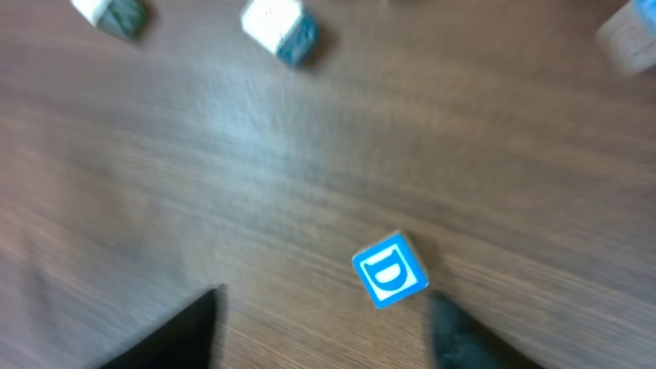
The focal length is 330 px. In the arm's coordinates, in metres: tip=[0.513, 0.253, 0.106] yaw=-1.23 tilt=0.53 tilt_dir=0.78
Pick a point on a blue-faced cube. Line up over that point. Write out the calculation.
Blue-faced cube: pixel (387, 265)
Where the gripper would land: (365, 255)
Offset right in the image ≈ 0.012 m
Offset up in the image ≈ -0.005 m
Image right, in the arm's axes = (cos(yaw), sin(yaw)) = (cos(-1.23), sin(-1.23)) = (0.334, -0.942)
Image up, in the arm's axes = (-sin(yaw), cos(yaw)) = (0.942, 0.334)
Move = offset right × image right + offset up × image up = 0.012 × (0.334, -0.942) + (-0.005) × (0.942, 0.334) = (-0.001, -0.013) m
New position = tip + move = (0.513, 0.253) + (-0.001, -0.013) = (0.512, 0.240) m
Length of the move = √((-0.001)² + (-0.013)²) = 0.013 m
Already lined up (within 0.02 m)? 0.013 < 0.02, so yes
